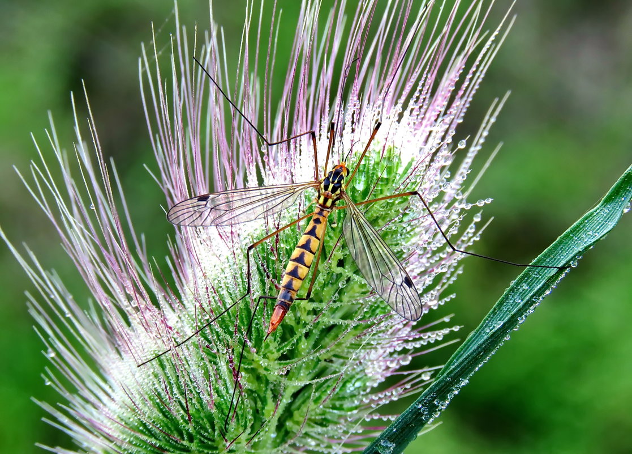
Input: Estimate the crane fly at x=312, y=237's real width, not how big it looks in the image. In millimetres, please.
Output: roughly 31 mm
Input: Depth of the crane fly at x=312, y=237 from the viewer? In millimetres, please.
Output: roughly 85 mm
